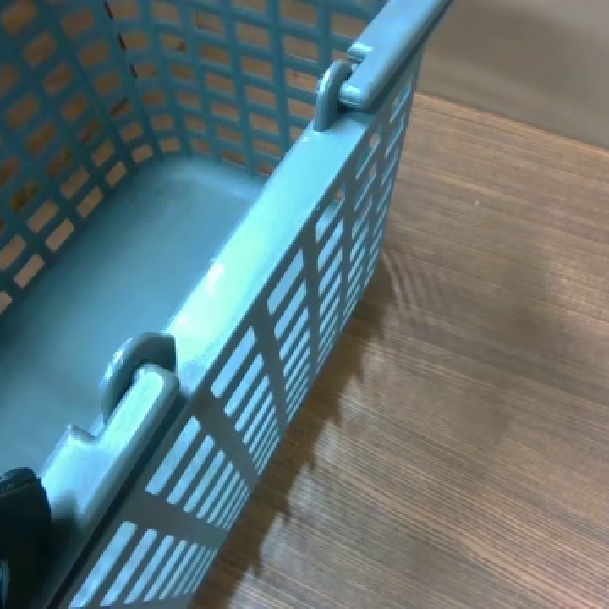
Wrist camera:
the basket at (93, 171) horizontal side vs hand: left
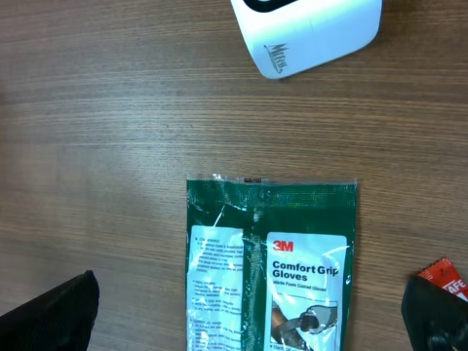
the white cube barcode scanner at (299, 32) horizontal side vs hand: right
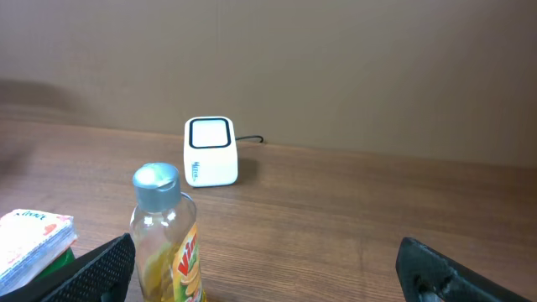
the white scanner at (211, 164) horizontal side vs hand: left
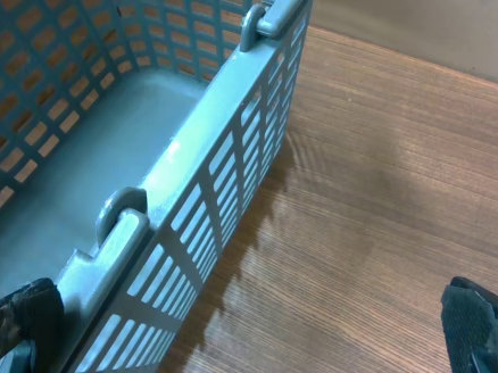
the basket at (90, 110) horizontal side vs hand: left
